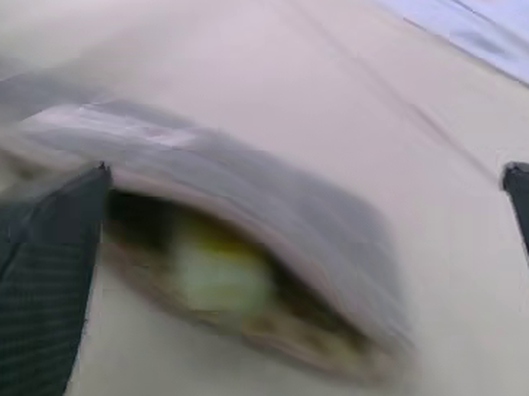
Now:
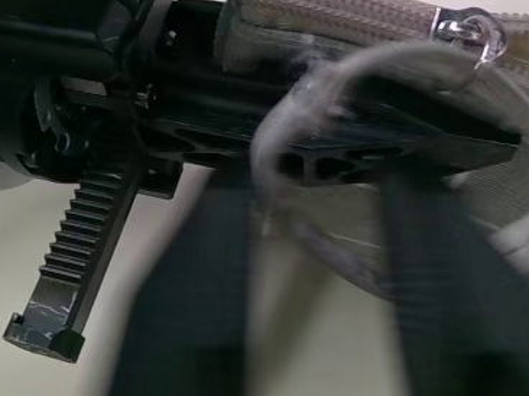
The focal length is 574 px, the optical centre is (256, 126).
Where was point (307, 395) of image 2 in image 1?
hidden
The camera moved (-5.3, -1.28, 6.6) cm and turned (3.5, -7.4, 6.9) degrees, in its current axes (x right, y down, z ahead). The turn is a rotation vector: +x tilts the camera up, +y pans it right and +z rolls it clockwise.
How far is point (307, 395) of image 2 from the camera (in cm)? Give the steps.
In image 1: hidden, so can't triangulate
Depth by eye ≈ 16.1 cm
